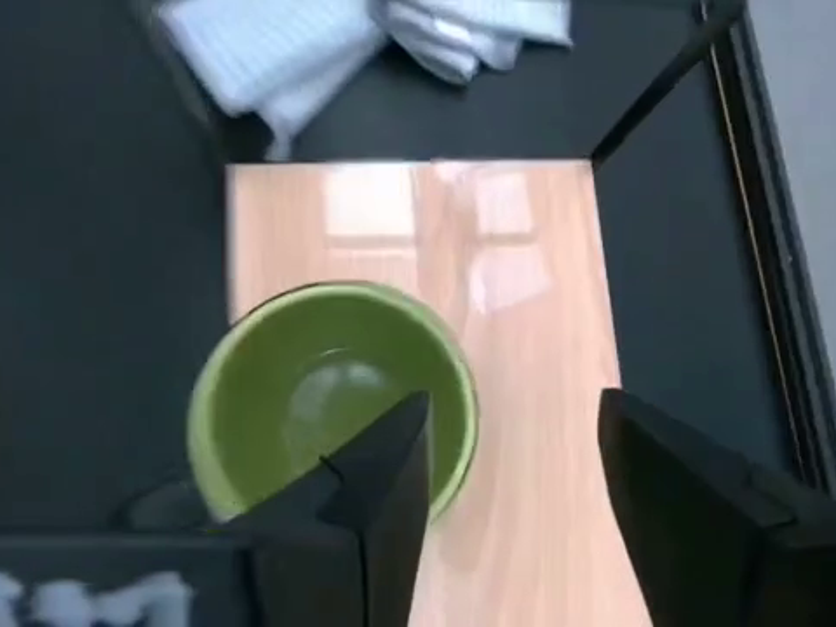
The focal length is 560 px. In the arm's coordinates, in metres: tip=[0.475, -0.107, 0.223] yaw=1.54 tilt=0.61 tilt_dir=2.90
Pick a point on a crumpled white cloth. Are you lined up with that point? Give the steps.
Crumpled white cloth: at (337, 42)
Where the gripper would land, going straight down: (459, 428)
Error right in the picture ≈ -0.057 m
Error up in the picture ≈ 0.233 m
Picture right, in the arm's axes = (cos(yaw), sin(yaw)) = (cos(1.54), sin(1.54)) = (0.031, 1.000)
Picture up, in the arm's axes = (-sin(yaw), cos(yaw)) = (-1.000, 0.031)
Move = error right · picture right + error up · picture up = -0.057 · (0.031, 1.000) + 0.233 · (-1.000, 0.031) = (-0.235, -0.050) m
New position = tip + move = (0.475, -0.107) + (-0.235, -0.050) = (0.240, -0.157) m
Length of the move = √((-0.235)² + (-0.050)²) = 0.240 m
Lined up (within 0.02 m)? 0.240 ≥ 0.02, so no
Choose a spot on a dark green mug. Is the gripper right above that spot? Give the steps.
Dark green mug: at (333, 401)
Where the gripper would land, going straight down: (459, 428)
Error right in the picture ≈ -0.041 m
Error up in the picture ≈ 0.011 m
Picture right, in the arm's axes = (cos(yaw), sin(yaw)) = (cos(1.54), sin(1.54)) = (0.031, 1.000)
Picture up, in the arm's axes = (-sin(yaw), cos(yaw)) = (-1.000, 0.031)
Move = error right · picture right + error up · picture up = -0.041 · (0.031, 1.000) + 0.011 · (-1.000, 0.031) = (-0.012, -0.041) m
New position = tip + move = (0.475, -0.107) + (-0.012, -0.041) = (0.463, -0.148) m
Length of the move = √((-0.012)² + (-0.041)²) = 0.043 m
Lined up (within 0.02 m)? 0.043 ≥ 0.02, so no
